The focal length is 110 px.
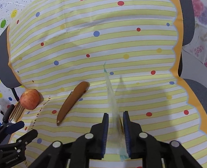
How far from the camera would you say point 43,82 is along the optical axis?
1.033ft

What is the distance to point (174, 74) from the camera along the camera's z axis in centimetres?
26.5

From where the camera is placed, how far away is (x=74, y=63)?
0.278 meters

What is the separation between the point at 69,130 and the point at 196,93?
31.0 cm

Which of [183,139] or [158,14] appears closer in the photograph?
[183,139]

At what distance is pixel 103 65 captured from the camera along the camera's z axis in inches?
10.94

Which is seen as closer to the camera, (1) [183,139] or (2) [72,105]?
(1) [183,139]

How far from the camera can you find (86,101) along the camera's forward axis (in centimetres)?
26.8

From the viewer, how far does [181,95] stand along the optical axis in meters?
0.198

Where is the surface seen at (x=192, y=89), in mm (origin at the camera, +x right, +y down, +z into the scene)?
(222, 9, 195)

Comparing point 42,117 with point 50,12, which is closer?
point 50,12

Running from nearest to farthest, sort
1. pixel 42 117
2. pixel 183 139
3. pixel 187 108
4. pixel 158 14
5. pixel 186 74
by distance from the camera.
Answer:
pixel 183 139
pixel 187 108
pixel 158 14
pixel 42 117
pixel 186 74

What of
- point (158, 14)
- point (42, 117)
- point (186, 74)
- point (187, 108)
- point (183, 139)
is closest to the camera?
point (183, 139)

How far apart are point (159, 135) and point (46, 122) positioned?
26.8 cm

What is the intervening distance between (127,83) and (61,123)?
0.202m

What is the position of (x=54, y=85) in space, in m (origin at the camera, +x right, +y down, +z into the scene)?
(-0.162, 0.004, 0.322)

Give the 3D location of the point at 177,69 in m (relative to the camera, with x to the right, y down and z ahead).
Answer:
(0.225, -0.048, 0.264)

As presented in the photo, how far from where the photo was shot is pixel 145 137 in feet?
0.226

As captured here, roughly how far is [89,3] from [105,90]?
0.235 meters

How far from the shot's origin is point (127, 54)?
254 millimetres

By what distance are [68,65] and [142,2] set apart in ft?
0.829

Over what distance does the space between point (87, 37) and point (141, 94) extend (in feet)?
0.633

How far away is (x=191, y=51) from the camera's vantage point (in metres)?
0.386
